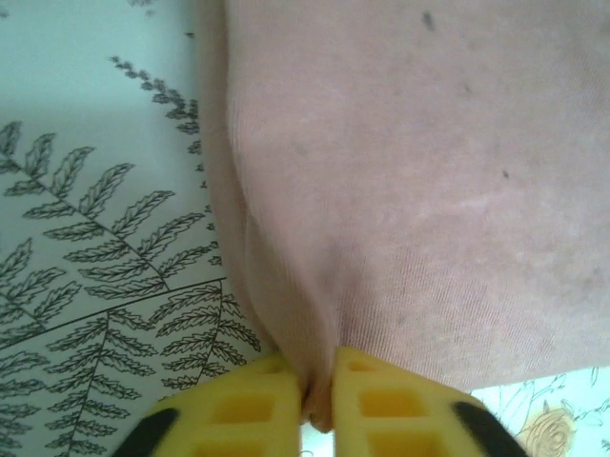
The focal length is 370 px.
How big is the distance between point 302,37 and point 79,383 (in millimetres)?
91

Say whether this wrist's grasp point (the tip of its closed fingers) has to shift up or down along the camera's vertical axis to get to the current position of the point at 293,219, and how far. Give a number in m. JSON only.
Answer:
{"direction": "up", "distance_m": 0.037}

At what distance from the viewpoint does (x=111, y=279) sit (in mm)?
78

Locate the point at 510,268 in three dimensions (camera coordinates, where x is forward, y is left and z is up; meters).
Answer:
(0.109, -0.060, -0.012)

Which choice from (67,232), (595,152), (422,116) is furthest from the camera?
(595,152)

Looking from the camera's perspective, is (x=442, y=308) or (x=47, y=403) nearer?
(x=47, y=403)

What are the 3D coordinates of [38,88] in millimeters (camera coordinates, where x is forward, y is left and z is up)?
(71, 52, 27)

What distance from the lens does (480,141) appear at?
10.3 centimetres

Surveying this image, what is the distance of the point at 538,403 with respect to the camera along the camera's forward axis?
130mm

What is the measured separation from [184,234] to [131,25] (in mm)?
44

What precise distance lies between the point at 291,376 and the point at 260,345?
1.9 cm

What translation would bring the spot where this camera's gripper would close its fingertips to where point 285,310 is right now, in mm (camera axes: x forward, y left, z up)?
(-7, 7, 15)

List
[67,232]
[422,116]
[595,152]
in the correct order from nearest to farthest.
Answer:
1. [67,232]
2. [422,116]
3. [595,152]

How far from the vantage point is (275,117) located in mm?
85

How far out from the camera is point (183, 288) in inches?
3.30

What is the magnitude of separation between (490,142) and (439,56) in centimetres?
2.8

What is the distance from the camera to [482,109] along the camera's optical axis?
4.04 inches

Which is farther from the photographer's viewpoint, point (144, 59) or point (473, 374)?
point (473, 374)

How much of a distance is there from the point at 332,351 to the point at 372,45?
0.246 feet

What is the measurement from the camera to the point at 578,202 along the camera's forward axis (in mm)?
115

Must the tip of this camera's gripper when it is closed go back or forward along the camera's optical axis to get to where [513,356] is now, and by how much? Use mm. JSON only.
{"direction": "forward", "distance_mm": 19}

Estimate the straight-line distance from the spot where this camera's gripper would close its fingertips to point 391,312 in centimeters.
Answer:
2.4

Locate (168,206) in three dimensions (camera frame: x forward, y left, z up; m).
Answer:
(0.081, 0.031, 0.005)

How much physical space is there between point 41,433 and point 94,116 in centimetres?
6.6

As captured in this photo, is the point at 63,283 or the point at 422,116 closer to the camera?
the point at 63,283

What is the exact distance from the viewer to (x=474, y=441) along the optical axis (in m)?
0.05

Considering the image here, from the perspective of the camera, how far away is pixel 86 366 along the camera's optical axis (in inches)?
3.08
